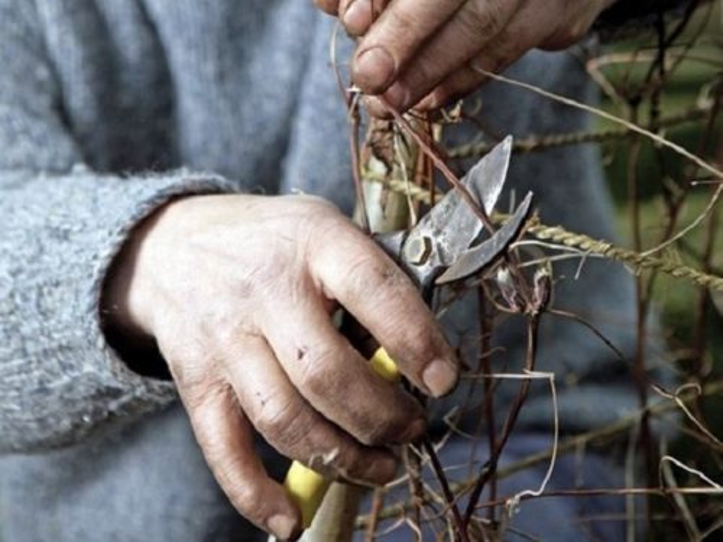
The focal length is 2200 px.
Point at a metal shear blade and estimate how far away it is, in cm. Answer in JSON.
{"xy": [450, 221], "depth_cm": 95.0}
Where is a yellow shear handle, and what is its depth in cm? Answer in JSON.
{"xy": [311, 479], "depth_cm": 104.1}
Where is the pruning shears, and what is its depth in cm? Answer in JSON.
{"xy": [431, 269], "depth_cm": 97.1}
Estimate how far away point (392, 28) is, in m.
0.98
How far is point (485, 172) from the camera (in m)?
0.94
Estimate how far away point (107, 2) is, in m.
1.39
